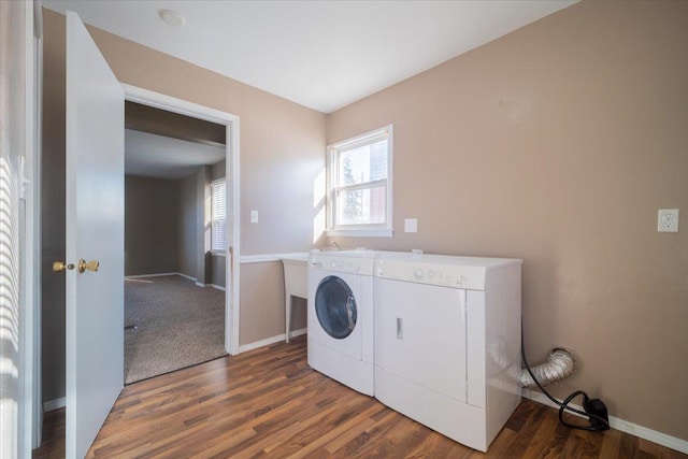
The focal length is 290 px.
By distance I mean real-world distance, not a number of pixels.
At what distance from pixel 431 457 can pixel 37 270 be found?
216cm

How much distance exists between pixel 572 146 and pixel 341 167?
2071mm

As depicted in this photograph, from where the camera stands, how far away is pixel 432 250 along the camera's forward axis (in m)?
2.37

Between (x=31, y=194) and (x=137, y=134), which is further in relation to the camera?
(x=137, y=134)

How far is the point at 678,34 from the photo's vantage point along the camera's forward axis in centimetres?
144

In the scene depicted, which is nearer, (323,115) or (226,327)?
(226,327)

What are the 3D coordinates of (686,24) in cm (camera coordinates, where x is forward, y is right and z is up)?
(142, 167, 100)

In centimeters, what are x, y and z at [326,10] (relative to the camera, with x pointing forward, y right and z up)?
(178, -11, 134)

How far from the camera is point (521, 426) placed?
1616 millimetres

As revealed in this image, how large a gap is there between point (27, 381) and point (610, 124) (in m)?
2.91

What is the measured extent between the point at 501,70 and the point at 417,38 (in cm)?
62

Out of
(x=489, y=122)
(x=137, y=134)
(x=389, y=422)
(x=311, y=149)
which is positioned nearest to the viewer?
(x=389, y=422)

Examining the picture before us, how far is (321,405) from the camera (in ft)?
5.96

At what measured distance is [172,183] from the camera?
300 inches

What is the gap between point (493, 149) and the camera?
205cm

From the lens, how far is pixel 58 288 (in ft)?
5.93

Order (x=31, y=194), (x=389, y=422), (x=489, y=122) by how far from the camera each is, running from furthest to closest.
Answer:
(x=489, y=122)
(x=389, y=422)
(x=31, y=194)

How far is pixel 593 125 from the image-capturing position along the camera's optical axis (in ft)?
5.47

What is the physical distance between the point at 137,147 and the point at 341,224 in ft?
12.7

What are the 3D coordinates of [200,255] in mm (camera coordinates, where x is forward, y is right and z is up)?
(6023, -2969, -534)

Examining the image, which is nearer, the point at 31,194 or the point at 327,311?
the point at 31,194

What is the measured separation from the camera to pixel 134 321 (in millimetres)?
3393

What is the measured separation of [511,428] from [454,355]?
0.58m
